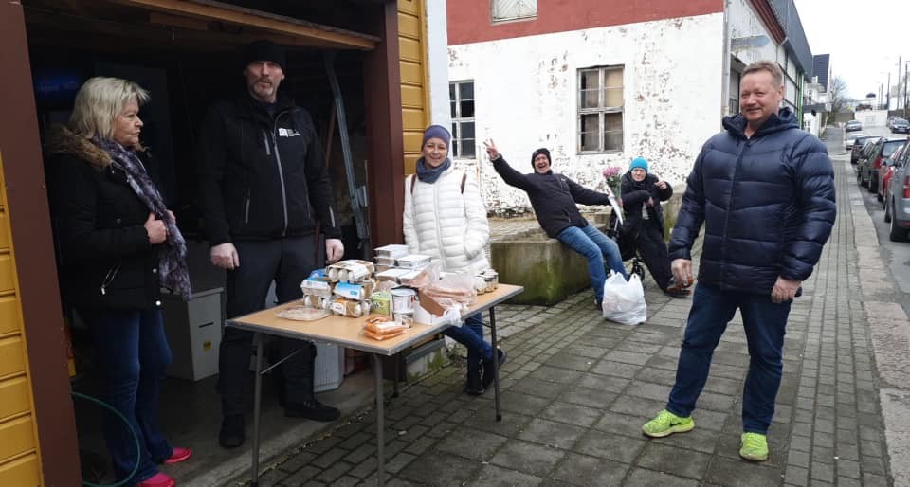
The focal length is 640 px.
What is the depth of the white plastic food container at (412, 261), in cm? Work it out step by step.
Endpoints: (396, 261), (430, 261)
Real span ~ 17.8 cm
Apparent span = 430 - 396 = 34 px
Distance from the camera = focal length * real span / apparent span = 640 * 17.8 / 34 = 335.1 cm
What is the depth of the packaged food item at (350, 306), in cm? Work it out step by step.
Endpoints: (330, 306), (369, 309)
Real span ~ 18.6 cm
Apparent span = sqrt((369 - 330)**2 + (309 - 306)**2) = 39 px
Distance from the camera = focal length * real span / apparent span = 640 * 18.6 / 39 = 305.2 cm
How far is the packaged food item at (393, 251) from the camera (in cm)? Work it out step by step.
Endpoints: (374, 250), (408, 250)
Real span ~ 18.6 cm
Apparent span = 408 - 374 = 34 px
Distance from the camera = focal length * real span / apparent span = 640 * 18.6 / 34 = 350.1 cm
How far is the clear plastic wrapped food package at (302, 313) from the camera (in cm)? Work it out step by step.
Endpoints: (275, 314), (329, 314)
Real span ~ 25.3 cm
Apparent span = 329 - 275 = 54 px
Distance from the camera = focal length * real span / apparent span = 640 * 25.3 / 54 = 299.9 cm
